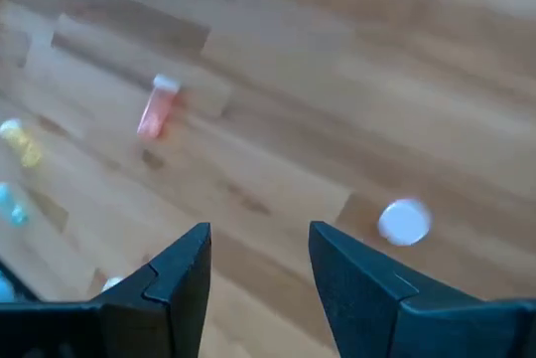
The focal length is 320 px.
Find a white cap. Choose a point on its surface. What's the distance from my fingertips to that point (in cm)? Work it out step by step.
Where the fingertips would meet: at (265, 234), depth ≈ 10.9 cm
White cap: at (405, 218), depth ≈ 20.0 cm
Forward = object depth − fingertip depth = 20.0 − 10.9 = 9.1 cm
Right of the fingertips ≈ 9.6 cm
Down from the fingertips ≈ 0.5 cm
Distance = √(forward² + right² + down²) = √(9.1² + 9.6² + 0.5²) = 13.2 cm
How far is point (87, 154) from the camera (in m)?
0.396
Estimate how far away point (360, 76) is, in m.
0.267
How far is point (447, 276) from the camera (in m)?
0.242
